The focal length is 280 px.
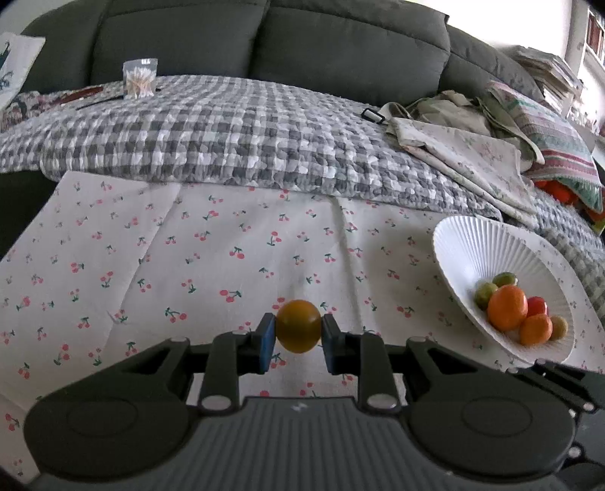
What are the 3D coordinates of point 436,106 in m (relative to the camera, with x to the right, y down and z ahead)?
(0.364, -0.392, 0.611)

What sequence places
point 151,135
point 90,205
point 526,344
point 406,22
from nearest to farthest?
point 526,344
point 90,205
point 151,135
point 406,22

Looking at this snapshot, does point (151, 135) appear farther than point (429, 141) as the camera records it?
No

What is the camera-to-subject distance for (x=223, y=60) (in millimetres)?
669

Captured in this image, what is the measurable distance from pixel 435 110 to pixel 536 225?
0.380 metres

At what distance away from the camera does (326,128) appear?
38.8 cm

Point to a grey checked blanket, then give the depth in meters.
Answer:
[227,128], 0.339 meters

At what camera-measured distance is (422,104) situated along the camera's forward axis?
647 mm

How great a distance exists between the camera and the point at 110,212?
268 mm

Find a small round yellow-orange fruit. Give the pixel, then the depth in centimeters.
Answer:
(298, 331), 14.1 centimeters

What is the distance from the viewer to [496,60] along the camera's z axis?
2.202 ft

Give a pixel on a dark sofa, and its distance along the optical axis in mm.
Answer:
(340, 45), 655 mm

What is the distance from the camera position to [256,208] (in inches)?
12.27

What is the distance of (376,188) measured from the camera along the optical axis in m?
0.353

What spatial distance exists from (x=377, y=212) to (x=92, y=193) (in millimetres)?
368

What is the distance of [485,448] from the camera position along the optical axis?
38 mm

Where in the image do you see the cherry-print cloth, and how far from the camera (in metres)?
[189, 264], 0.237 metres

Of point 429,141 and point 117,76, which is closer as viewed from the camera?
point 429,141

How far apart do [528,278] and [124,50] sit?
1152 millimetres

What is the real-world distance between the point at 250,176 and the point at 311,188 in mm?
76

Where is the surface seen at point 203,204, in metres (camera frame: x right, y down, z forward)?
(-0.110, -0.057, 0.308)
